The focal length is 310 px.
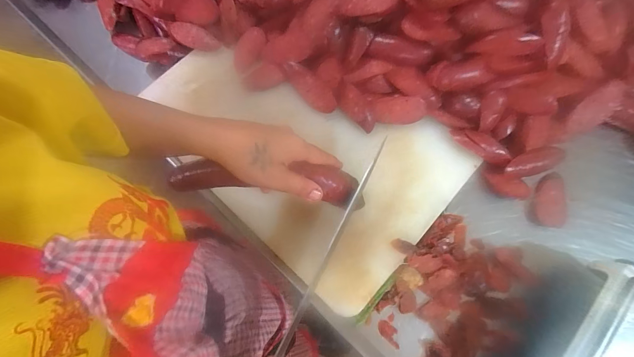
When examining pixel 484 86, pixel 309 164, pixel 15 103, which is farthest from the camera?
pixel 484 86

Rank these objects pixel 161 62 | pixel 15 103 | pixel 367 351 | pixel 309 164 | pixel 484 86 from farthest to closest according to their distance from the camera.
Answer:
1. pixel 161 62
2. pixel 484 86
3. pixel 367 351
4. pixel 309 164
5. pixel 15 103

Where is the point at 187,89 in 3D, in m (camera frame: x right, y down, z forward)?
(-0.198, -0.137, 0.468)

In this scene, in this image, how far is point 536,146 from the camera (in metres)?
0.423

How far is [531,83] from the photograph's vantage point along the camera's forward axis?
400mm

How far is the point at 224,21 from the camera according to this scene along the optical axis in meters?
0.470

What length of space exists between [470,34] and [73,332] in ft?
1.559

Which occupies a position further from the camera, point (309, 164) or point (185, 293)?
point (309, 164)

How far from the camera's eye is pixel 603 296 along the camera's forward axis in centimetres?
31.9

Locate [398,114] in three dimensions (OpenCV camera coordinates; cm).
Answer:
(11.4, -9.0, 43.0)

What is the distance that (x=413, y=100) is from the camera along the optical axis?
1.389 feet

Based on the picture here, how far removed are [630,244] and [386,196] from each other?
1.089 feet

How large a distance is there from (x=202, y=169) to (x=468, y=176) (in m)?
0.343

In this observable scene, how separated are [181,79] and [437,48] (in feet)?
1.227

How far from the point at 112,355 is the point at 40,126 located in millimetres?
164

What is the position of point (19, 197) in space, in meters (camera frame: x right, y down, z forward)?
(-0.163, 0.010, 0.168)

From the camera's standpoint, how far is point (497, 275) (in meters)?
0.393

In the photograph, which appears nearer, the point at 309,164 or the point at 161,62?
the point at 309,164

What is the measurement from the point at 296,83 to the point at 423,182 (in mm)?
228

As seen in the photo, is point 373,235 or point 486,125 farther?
point 486,125

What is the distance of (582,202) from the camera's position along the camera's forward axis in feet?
1.395

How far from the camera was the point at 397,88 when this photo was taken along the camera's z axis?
0.434 m

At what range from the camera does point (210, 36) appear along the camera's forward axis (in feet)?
1.558
